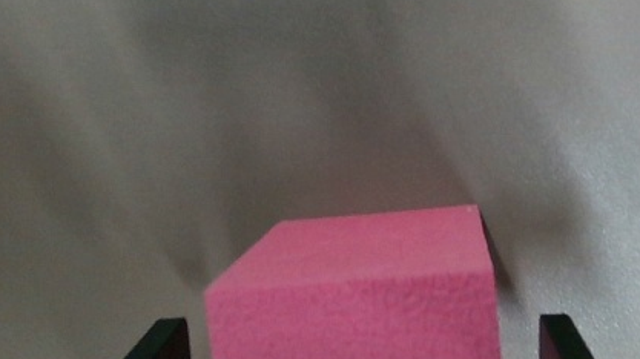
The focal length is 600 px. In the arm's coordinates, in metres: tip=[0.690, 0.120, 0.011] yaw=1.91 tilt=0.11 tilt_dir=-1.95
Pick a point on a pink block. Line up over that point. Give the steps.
Pink block: pixel (356, 350)
Where the gripper would land: (366, 324)
Gap right in the picture ≈ 0.005 m
Gap up in the picture ≈ 0.013 m (measured parallel to the ground, though from here the point appears below the landing spot)
Picture right, in the arm's axes = (cos(yaw), sin(yaw)) = (cos(1.91), sin(1.91)) = (-0.333, 0.943)
Picture up, in the arm's axes = (-sin(yaw), cos(yaw)) = (-0.943, -0.333)
Move = gap right × picture right + gap up × picture up = 0.005 × (-0.333, 0.943) + 0.013 × (-0.943, -0.333) = (-0.014, 0.000) m
Target = tip + move = (0.690, 0.120) + (-0.014, 0.000) = (0.676, 0.120) m
Length of the move = √((-0.014)² + 0.000²) = 0.014 m
Lined up already (within 0.02 m)? 0.014 < 0.02, so yes
